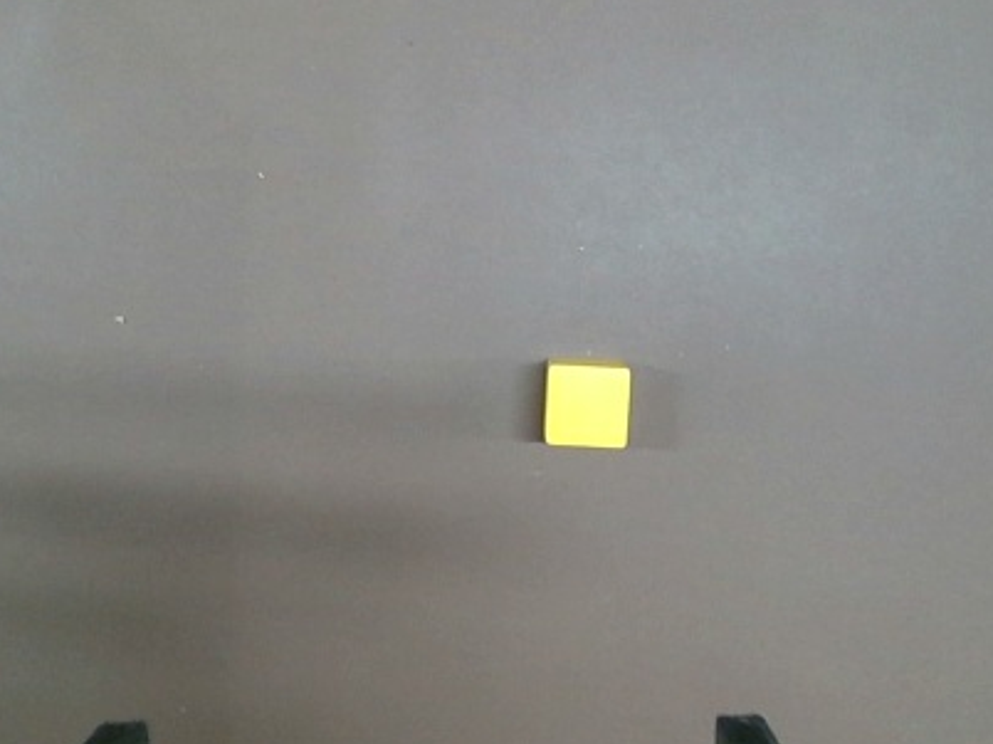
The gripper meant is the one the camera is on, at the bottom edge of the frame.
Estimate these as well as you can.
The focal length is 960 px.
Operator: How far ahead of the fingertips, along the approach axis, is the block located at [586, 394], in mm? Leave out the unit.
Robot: 428
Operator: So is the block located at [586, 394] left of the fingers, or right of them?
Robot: right
